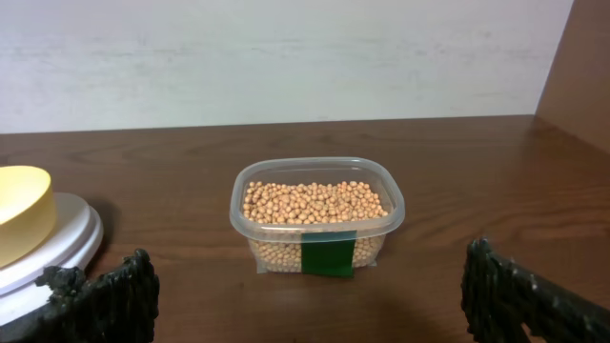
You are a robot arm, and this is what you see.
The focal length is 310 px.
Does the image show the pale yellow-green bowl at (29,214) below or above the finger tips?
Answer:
above
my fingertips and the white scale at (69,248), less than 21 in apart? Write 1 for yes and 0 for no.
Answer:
1
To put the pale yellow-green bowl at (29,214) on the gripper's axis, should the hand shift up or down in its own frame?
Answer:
down
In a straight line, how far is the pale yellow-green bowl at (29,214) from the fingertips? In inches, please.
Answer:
11 in
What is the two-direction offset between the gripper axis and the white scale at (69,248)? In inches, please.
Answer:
left 9 in and down 4 in
